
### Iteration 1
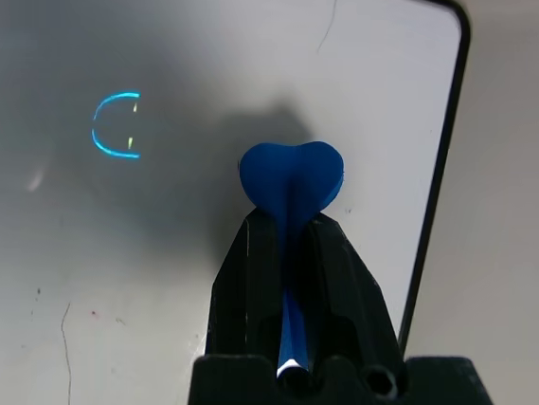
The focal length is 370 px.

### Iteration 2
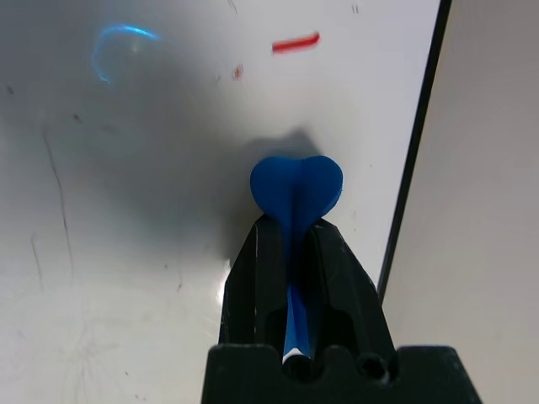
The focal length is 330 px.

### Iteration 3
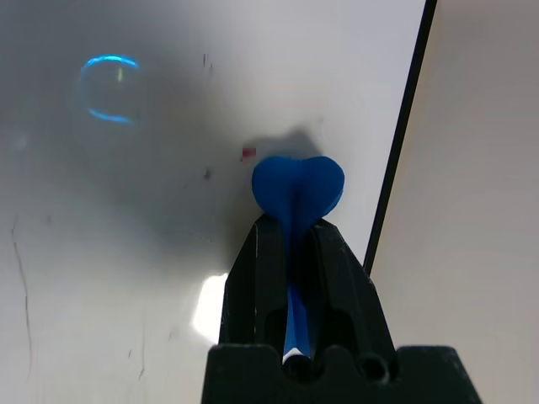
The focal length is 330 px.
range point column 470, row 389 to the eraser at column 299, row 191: 73 mm.
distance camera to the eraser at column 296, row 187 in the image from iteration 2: 116 mm.
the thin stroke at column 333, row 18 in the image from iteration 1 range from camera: 135 mm.
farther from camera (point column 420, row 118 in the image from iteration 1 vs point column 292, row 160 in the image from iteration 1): Point column 420, row 118 in the image from iteration 1.
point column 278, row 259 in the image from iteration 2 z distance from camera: 95 mm.
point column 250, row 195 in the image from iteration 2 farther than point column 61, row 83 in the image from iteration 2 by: 25 mm.
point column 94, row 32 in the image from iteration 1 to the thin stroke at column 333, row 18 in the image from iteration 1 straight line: 83 mm.
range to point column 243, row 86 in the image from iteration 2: 116 mm.
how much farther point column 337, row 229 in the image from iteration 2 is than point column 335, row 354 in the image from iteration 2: 45 mm.
